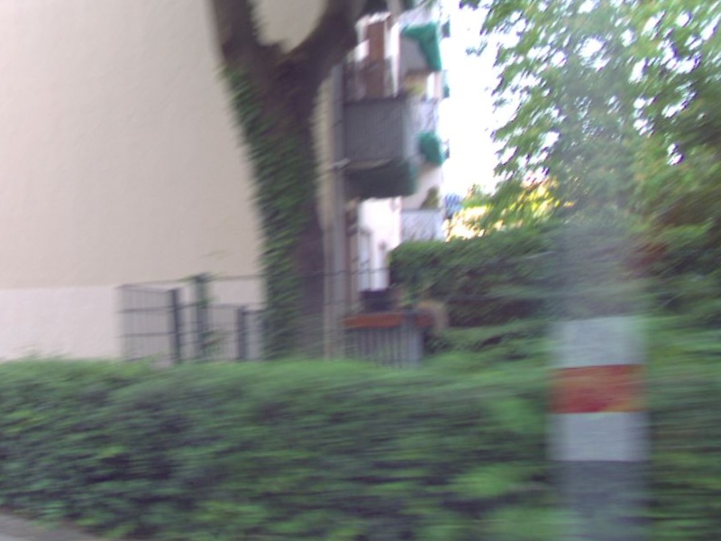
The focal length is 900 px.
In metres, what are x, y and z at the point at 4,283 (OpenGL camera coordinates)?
(-5.17, -0.15, -12.49)

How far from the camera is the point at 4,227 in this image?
41.1 ft

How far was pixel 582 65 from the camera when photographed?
2100 mm

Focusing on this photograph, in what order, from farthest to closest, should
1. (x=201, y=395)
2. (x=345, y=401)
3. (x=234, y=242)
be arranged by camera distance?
(x=234, y=242) → (x=201, y=395) → (x=345, y=401)

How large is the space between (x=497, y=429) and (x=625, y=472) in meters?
0.55

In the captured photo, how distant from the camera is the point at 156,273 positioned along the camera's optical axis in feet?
40.1

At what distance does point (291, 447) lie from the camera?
4900mm

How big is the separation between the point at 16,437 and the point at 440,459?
3026 millimetres

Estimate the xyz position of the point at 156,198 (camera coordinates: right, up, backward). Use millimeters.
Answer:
(-2820, 989, -12315)

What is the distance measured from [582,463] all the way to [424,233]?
20.3m

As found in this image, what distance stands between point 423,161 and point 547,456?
27.8 feet

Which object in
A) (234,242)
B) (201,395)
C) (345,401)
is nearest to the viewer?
(345,401)

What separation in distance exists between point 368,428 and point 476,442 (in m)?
0.57

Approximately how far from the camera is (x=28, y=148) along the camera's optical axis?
12594mm

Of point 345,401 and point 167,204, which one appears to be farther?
point 167,204

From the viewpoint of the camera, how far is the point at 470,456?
175 inches

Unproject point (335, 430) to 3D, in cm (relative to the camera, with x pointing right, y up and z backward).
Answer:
(-13, -81, -478)

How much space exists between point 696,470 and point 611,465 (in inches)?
13.8

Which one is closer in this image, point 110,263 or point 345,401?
point 345,401

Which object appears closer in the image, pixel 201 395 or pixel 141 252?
pixel 201 395

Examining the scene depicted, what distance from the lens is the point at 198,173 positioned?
1227 centimetres

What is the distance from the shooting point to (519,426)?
14.3ft

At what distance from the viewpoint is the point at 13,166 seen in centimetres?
1258
